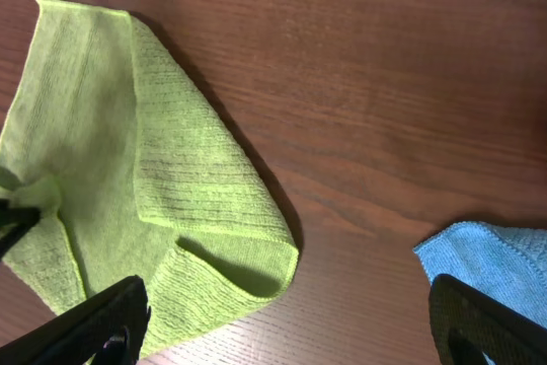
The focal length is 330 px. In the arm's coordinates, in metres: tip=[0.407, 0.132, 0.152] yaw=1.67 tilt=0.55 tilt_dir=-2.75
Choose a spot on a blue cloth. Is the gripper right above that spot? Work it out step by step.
Blue cloth: at (528, 267)
Going straight down, the gripper lands at: (321, 247)
Error right in the image ≈ 0.140 m
Error up in the image ≈ -0.011 m
Image right, in the arm's axes = (cos(yaw), sin(yaw)) = (cos(1.67), sin(1.67)) = (-0.099, 0.995)
Image up, in the arm's axes = (-sin(yaw), cos(yaw)) = (-0.995, -0.099)
Move = error right · image right + error up · image up = 0.140 · (-0.099, 0.995) + (-0.011) · (-0.995, -0.099) = (-0.003, 0.140) m
Target = tip + move = (0.407, 0.132) + (-0.003, 0.140) = (0.404, 0.272) m
Length of the move = √((-0.003)² + 0.140²) = 0.140 m
Lined up (within 0.02 m)? 0.140 ≥ 0.02, so no
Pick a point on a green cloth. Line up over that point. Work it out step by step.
Green cloth: at (121, 156)
Going straight down, the gripper lands at: (321, 247)
Error right in the image ≈ -0.173 m
Error up in the image ≈ 0.075 m
Image right, in the arm's axes = (cos(yaw), sin(yaw)) = (cos(1.67), sin(1.67)) = (-0.099, 0.995)
Image up, in the arm's axes = (-sin(yaw), cos(yaw)) = (-0.995, -0.099)
Move = error right · image right + error up · image up = -0.173 · (-0.099, 0.995) + 0.075 · (-0.995, -0.099) = (-0.057, -0.180) m
Target = tip + move = (0.407, 0.132) + (-0.057, -0.180) = (0.350, -0.048) m
Length of the move = √((-0.057)² + (-0.180)²) = 0.189 m
Lined up before the move (within 0.02 m)? 0.189 ≥ 0.02, so no
